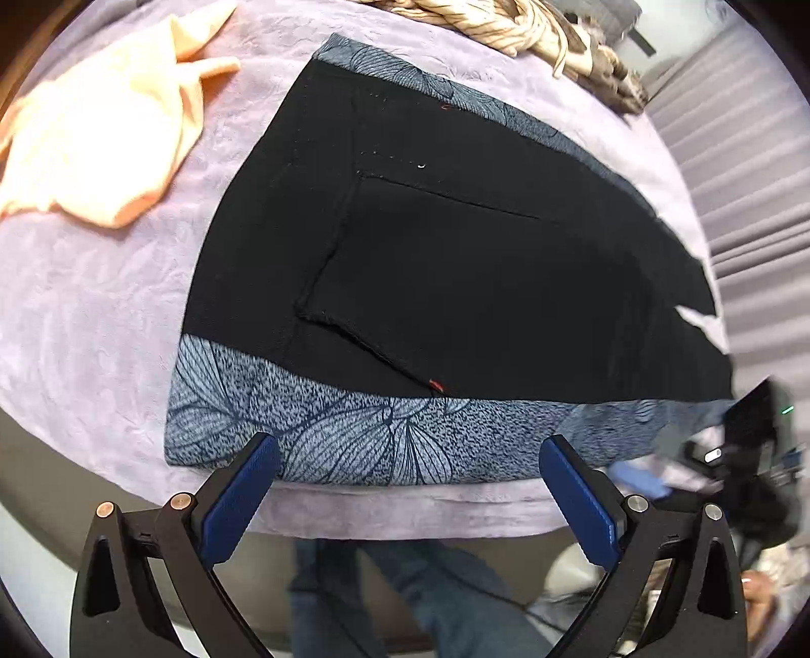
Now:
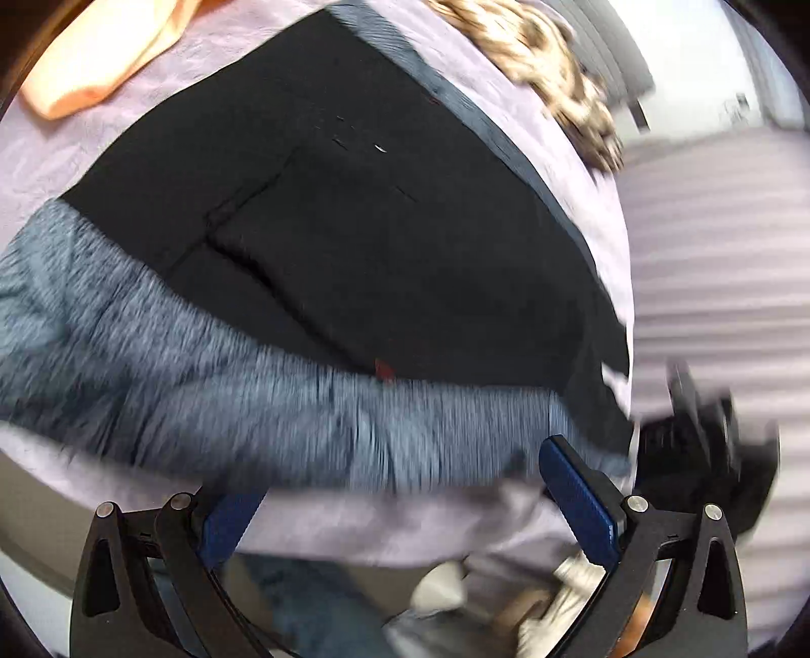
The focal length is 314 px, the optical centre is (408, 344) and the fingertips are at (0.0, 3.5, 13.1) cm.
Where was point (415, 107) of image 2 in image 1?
[438, 119]
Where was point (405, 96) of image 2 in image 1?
[426, 111]
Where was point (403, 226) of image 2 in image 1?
[456, 235]
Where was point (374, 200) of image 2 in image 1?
[430, 222]
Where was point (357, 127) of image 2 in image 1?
[395, 156]
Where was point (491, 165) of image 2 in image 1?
[524, 147]
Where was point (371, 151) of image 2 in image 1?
[415, 174]
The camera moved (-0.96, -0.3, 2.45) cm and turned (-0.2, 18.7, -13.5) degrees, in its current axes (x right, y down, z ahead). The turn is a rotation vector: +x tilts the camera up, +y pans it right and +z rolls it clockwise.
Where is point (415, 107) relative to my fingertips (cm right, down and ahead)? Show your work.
Match in image 1: (438, 119)
Lens distortion: too large to triangulate
Estimated depth ≈ 21.1 cm
Right of the camera ≈ 0.7 cm
Down from the camera ≈ -20.1 cm
Offset = (right, down, depth) - fingertips = (0.7, -20.1, 21.1) - (0.0, 3.5, 13.1) = (0.7, -23.6, 8.0) cm
Between the fingers? no
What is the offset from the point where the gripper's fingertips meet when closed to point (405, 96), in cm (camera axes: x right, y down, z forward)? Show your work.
Match in image 1: (426, 111)
Lens distortion: too large to triangulate
Estimated depth ≈ 20.4 cm
Right of the camera ≈ -0.2 cm
Down from the camera ≈ -20.9 cm
Offset = (right, down, depth) - fingertips = (-0.2, -20.9, 20.4) - (0.0, 3.5, 13.1) = (-0.2, -24.4, 7.3) cm
Between the fingers? no
